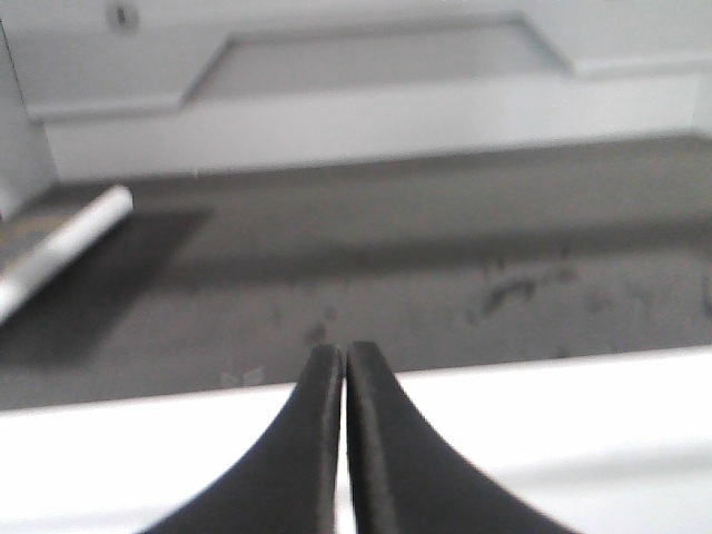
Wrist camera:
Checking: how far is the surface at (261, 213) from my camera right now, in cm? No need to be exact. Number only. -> 79
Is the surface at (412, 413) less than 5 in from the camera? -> yes
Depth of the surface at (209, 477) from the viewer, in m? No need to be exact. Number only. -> 0.31
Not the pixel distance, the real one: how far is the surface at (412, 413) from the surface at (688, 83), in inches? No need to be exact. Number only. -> 46
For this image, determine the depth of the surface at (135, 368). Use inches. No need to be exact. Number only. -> 17
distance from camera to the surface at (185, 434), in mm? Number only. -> 337
